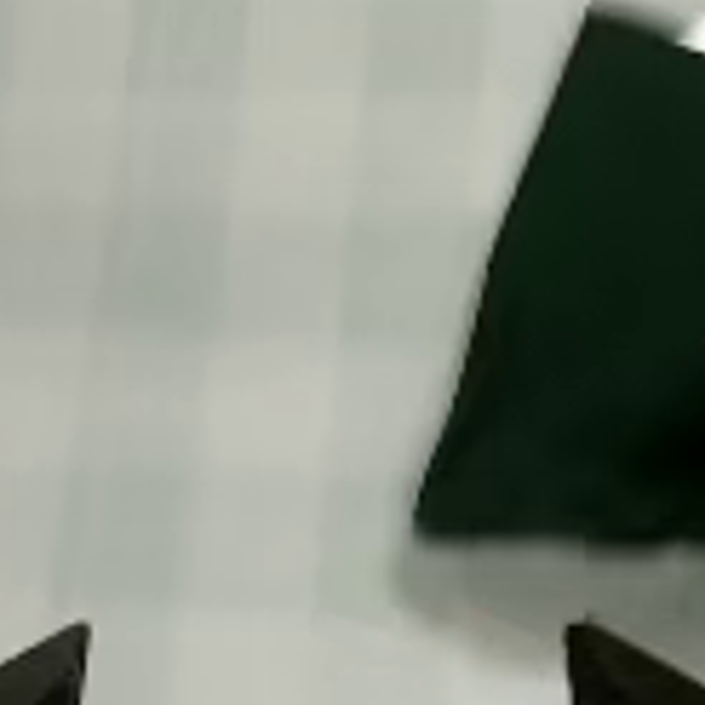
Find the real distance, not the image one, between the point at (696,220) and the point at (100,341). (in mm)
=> 185
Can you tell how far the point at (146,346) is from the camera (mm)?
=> 398
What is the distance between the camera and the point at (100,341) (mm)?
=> 399
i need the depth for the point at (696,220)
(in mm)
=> 405
